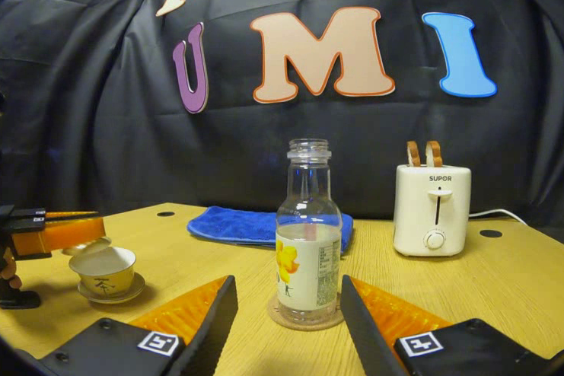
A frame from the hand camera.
Query: An instruction says 'move ___ from the cup to reach the bottle at (310, 216)' in the camera's view. Which word would make it wrong, left or right?
Options: right | left
Result: left
Query: Which side of the bottle at (310, 216) needs a block so the cup can't slide sideways into it, left or right, from the camera's view?
Options: left | right
Result: left
